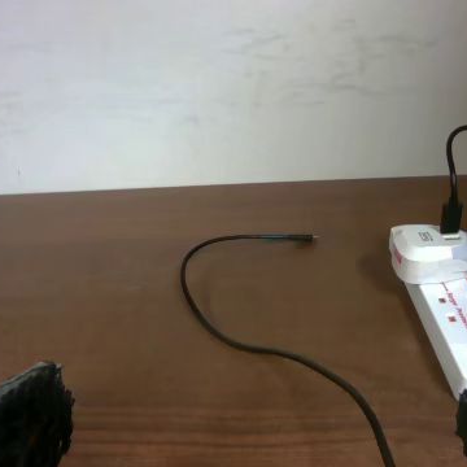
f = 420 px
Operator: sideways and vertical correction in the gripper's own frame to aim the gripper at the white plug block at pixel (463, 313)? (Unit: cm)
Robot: Right by 15.0 cm, down by 12.1 cm
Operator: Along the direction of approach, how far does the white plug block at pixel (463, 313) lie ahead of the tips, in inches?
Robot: 7.9 in
